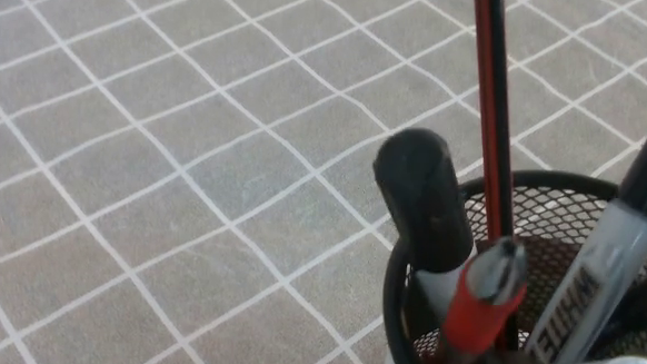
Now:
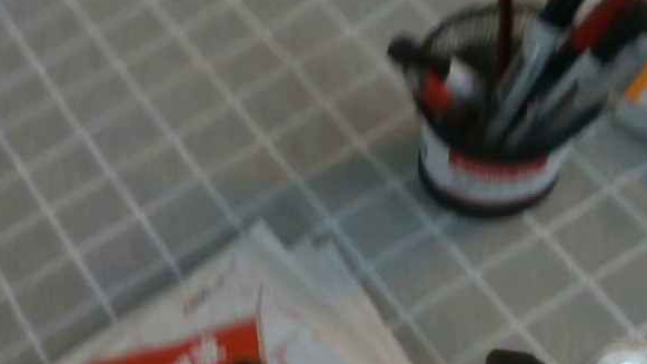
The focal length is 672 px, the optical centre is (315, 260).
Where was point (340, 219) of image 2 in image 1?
out of view
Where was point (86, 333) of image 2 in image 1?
out of view
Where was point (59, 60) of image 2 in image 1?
out of view
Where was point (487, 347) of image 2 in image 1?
out of view
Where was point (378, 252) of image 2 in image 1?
out of view
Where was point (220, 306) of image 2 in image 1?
out of view
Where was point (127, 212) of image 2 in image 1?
out of view
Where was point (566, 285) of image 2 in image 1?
out of view
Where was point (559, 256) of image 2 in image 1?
out of view
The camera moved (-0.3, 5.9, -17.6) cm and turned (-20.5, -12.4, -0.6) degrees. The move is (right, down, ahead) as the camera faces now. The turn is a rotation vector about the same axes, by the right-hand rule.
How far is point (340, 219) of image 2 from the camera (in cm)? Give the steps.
Same point in image 1: out of view, so can't triangulate
Estimated depth ≈ 40.6 cm
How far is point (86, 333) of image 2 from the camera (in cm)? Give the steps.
Same point in image 1: out of view, so can't triangulate
Estimated depth ≈ 40.3 cm
